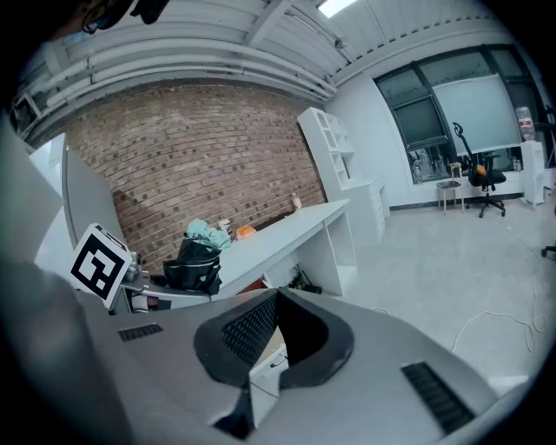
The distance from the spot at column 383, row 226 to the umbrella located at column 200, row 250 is 1.99 m.
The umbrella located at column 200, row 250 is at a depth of 0.17 m.
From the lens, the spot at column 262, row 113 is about 1.24 m away.
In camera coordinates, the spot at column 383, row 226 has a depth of 1.48 m.
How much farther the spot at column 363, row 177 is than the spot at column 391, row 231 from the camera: 0.67 m.
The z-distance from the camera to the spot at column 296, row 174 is 1.48 m.
